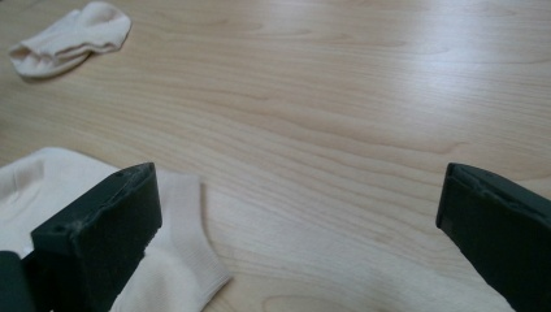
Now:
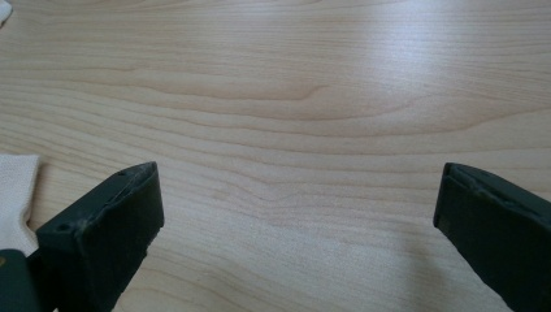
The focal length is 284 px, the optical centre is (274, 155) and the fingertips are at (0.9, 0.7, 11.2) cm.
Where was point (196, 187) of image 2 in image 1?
[357, 228]
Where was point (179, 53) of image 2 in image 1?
[310, 89]
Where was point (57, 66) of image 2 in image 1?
[189, 86]
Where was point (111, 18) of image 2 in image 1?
[231, 43]
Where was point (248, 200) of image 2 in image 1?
[411, 247]
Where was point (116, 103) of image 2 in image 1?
[257, 131]
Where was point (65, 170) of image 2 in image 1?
[221, 193]
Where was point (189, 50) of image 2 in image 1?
[319, 86]
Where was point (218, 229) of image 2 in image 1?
[387, 271]
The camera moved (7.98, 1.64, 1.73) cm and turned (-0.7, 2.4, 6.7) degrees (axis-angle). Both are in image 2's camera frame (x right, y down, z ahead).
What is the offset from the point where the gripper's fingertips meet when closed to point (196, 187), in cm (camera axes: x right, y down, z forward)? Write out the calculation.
Match in image 1: (357, 228)
Lens distortion: small
Without the rotation = (357, 228) rotated by (0.7, -2.4, -6.7) degrees = (352, 214)
Parallax in x = 352 - 196 = 156 px
Pixels from centre = 352 - 274 = 78 px
Depth = (focal length × move right - pixels from centre × move ahead) / parallax = (284 × 7.98 - 78 × 1.73) / 156 = (2266.32 - 134.94) / 156 = 2131.38 / 156 = 13.7 cm
Right of the camera = (x - centre x) × depth / focal length = (196 - 274) × 13.7 / 284 = -3.8 cm
Down from the camera = (y - centre y) × depth / focal length = (187 - 155) × 13.7 / 284 = 1.5 cm
Offset = (right, down, depth) - fingertips = (-3.8, 1.5, 13.7) - (0.9, 0.7, 11.2) = (-4.7, 0.8, 2.5) cm
Is that point where the fingertips would close? no
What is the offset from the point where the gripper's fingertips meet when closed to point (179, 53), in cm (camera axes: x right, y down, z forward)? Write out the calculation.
Match in image 1: (310, 89)
Lens distortion: small
Without the rotation = (310, 89) rotated by (0.7, -2.4, -6.7) degrees = (290, 83)
Parallax in x = 290 - 179 = 111 px
Pixels from centre = 290 - 274 = 16 px
Depth = (focal length × move right - pixels from centre × move ahead) / parallax = (284 × 7.98 - 16 × 1.73) / 111 = (2266.32 - 27.68) / 111 = 2238.64 / 111 = 20.2 cm
Right of the camera = (x - centre x) × depth / focal length = (179 - 274) × 20.2 / 284 = -6.8 cm
Down from the camera = (y - centre y) × depth / focal length = (53 - 155) × 20.2 / 284 = -7.3 cm
Offset = (right, down, depth) - fingertips = (-6.8, -7.3, 20.2) - (0.9, 0.7, 11.2) = (-7.7, -8.0, 9.0) cm
Is that point where the fingertips would close? no
